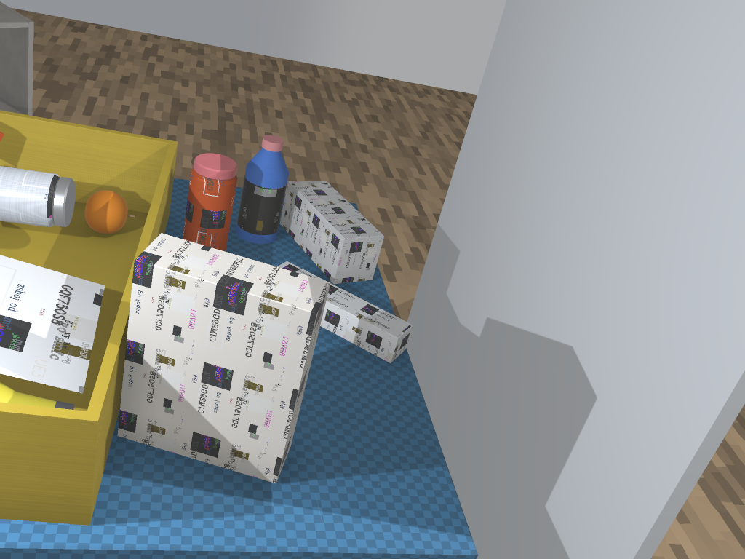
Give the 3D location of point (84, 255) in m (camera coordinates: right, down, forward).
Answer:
(-0.381, -0.032, 1.028)

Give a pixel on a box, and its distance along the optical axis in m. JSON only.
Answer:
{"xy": [217, 355], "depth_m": 0.704}

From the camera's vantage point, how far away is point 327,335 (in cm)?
100.6

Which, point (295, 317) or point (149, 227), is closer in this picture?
point (295, 317)

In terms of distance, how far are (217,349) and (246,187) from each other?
0.482 m

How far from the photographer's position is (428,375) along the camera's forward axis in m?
1.402

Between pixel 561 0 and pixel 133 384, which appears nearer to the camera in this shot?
pixel 133 384

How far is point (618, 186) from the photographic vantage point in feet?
2.891

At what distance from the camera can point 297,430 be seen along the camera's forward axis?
2.754 feet

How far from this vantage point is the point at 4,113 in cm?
106.7

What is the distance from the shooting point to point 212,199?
104.7 cm

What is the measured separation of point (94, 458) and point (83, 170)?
603 millimetres

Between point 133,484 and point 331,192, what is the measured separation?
1.981ft

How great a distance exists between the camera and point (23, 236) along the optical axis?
40.60 inches

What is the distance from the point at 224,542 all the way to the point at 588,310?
48.7 cm

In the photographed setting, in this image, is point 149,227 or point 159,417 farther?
point 149,227

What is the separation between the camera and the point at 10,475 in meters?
0.635

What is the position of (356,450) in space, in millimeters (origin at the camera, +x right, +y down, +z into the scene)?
(-18, 184, 833)
